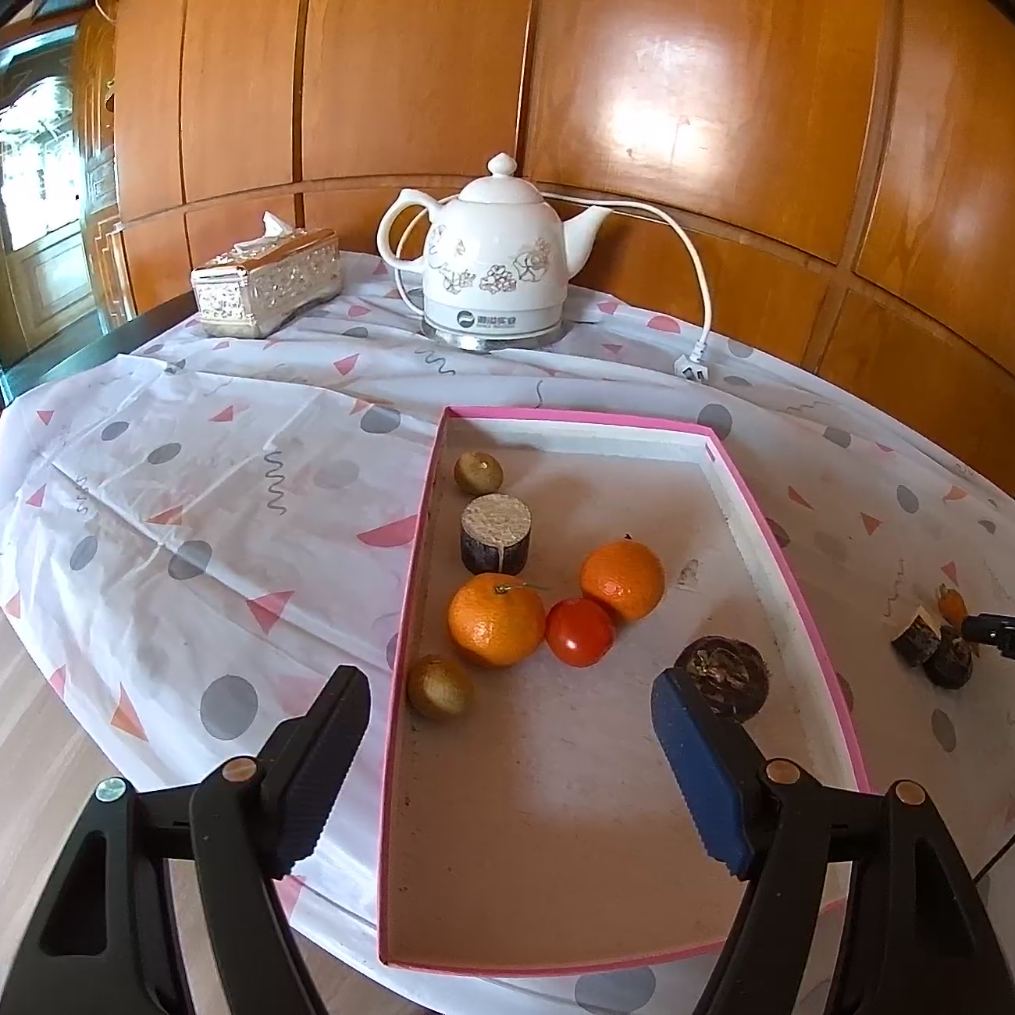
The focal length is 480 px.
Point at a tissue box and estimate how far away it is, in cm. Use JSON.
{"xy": [267, 284], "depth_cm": 43.6}
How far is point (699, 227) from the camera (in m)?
0.415
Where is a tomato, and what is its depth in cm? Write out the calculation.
Position in the image: (580, 631)
Endpoints: (553, 606), (603, 656)
Apparent span = sqrt((603 - 553)^2 + (656 - 606)^2) = 71 px
Physical span ≈ 3.0 cm
Distance = focal length * physical span / apparent span = 480 * 3.0 / 71 = 20.3 cm
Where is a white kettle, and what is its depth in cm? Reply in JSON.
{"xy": [489, 265], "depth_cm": 38.1}
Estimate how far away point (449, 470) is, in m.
0.296
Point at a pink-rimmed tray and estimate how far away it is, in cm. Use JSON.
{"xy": [778, 567], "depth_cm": 22.7}
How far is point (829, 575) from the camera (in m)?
0.268
